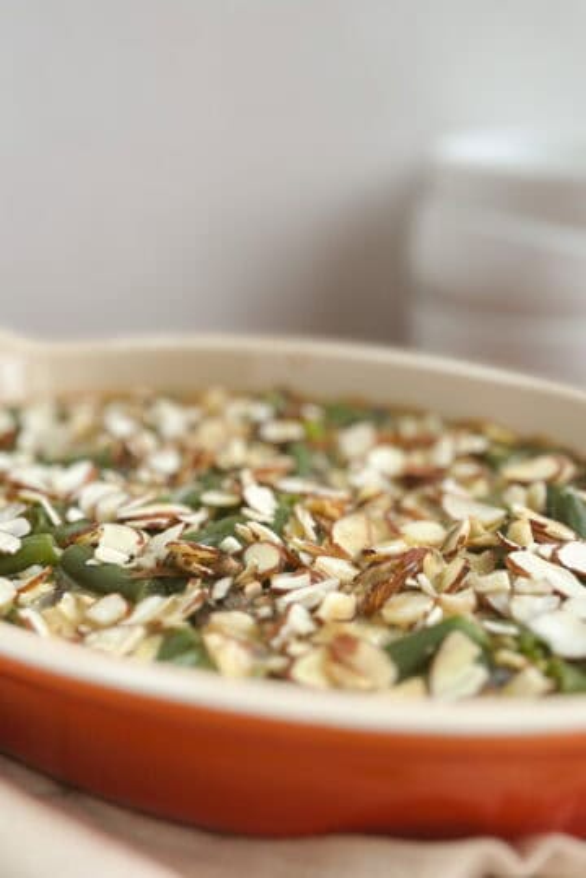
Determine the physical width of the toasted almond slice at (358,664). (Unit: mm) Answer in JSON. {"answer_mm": 14}
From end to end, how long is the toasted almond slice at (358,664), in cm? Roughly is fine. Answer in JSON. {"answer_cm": 2}
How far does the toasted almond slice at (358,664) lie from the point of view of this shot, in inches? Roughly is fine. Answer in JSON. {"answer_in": 19}
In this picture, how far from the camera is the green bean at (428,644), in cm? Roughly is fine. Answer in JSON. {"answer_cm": 50}
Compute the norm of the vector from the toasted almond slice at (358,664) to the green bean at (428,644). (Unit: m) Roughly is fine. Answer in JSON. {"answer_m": 0.02}
